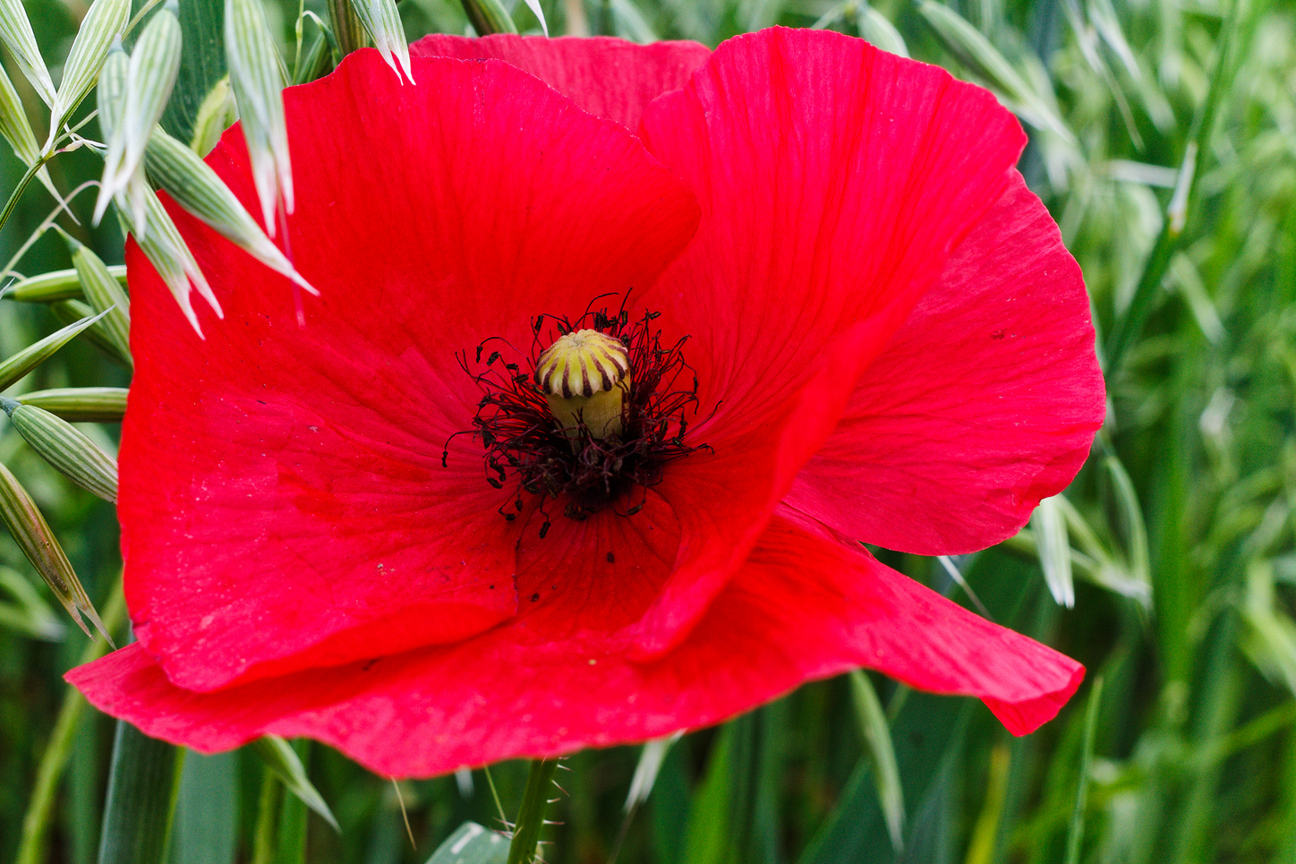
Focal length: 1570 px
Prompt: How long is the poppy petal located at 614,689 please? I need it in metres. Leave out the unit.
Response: 0.067

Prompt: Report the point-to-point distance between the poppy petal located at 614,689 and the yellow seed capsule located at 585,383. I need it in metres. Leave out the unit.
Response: 0.036

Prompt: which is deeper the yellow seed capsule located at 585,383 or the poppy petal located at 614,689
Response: yellow seed capsule

